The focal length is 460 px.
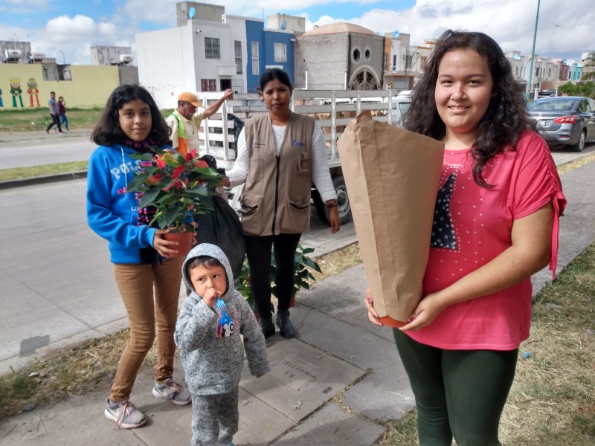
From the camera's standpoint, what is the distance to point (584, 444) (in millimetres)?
2369

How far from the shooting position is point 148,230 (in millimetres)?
2301

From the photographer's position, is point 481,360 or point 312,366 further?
point 312,366

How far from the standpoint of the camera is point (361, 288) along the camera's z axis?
450cm

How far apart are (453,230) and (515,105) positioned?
43 cm

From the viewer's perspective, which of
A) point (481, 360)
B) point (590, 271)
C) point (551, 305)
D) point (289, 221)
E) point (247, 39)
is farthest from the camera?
point (247, 39)

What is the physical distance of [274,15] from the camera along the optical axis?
46438 mm

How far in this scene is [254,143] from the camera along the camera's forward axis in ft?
10.3

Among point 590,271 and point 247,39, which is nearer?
point 590,271

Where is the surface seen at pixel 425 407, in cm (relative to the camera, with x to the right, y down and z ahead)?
(49, 71, 175)

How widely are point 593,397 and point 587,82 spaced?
50870 mm

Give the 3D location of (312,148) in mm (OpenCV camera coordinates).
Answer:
(108, -527, 3219)

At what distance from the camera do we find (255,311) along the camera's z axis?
3469 mm

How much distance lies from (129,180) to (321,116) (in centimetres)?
464

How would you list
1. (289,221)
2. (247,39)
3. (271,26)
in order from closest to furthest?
1. (289,221)
2. (247,39)
3. (271,26)

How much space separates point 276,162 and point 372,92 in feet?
14.7

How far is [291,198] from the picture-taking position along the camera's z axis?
3141 mm

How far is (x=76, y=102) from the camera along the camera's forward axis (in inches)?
1341

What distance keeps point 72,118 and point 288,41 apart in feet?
61.8

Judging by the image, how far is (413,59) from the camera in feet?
155

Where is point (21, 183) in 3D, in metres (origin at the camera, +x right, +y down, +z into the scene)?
(-6.15, -0.89, 10.15)

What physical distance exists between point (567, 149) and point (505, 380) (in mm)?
15737

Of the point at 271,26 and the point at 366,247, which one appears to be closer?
the point at 366,247
